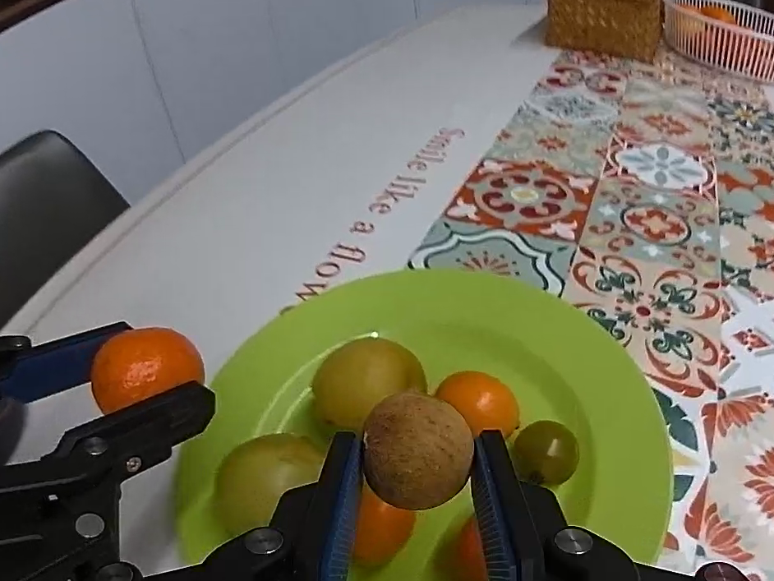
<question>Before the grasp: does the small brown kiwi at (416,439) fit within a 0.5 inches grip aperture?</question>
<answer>no</answer>
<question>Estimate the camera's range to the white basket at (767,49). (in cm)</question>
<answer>approximately 50.2 centimetres</answer>
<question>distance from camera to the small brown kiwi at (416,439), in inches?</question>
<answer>approximately 4.2 inches</answer>
